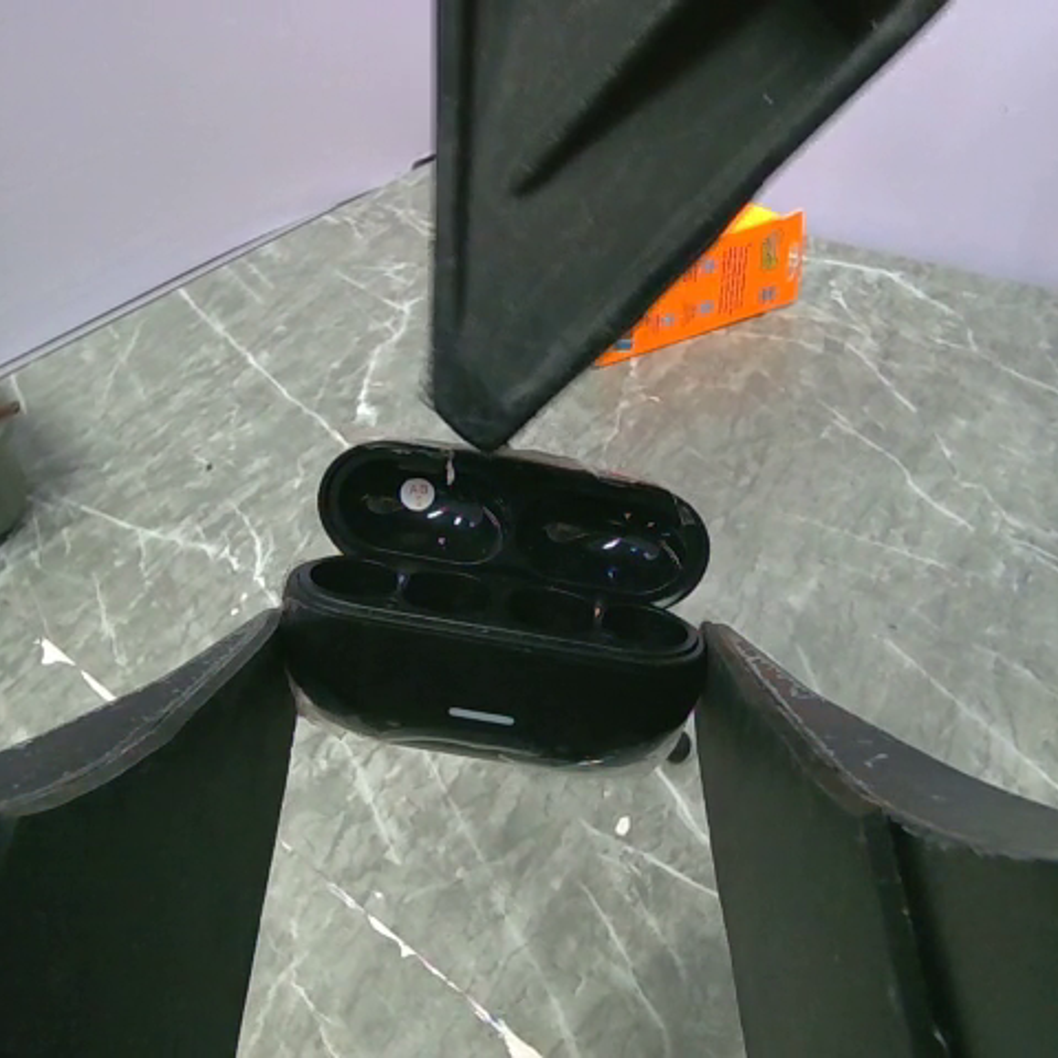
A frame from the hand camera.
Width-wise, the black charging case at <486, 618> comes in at 6.4 cm.
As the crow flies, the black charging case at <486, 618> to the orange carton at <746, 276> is 50.9 cm.
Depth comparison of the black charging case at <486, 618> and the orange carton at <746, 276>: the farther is the orange carton.
